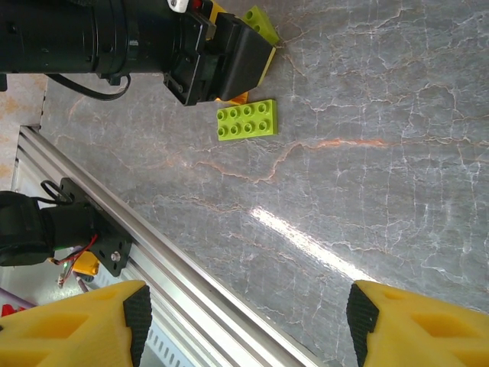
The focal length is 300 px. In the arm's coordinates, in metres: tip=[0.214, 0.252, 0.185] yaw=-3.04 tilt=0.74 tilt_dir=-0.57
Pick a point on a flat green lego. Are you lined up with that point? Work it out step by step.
Flat green lego: at (246, 119)
Spot straight below the gripper: (375, 221)
Offset right in the image ≈ -0.113 m
Offset up in the image ≈ 0.088 m
Image right, in the arm's axes = (cos(yaw), sin(yaw)) = (cos(-3.04), sin(-3.04)) = (-0.995, -0.101)
Image up, in the arm's axes = (-sin(yaw), cos(yaw)) = (0.101, -0.995)
Move = offset right × image right + offset up × image up = -0.113 × (-0.995, -0.101) + 0.088 × (0.101, -0.995) = (0.121, -0.076) m
Goal = tip + move = (0.214, 0.252) + (0.121, -0.076) = (0.335, 0.176) m
Length of the move = √(0.121² + (-0.076)²) = 0.143 m
Lined up (within 0.02 m)? 0.143 ≥ 0.02, so no
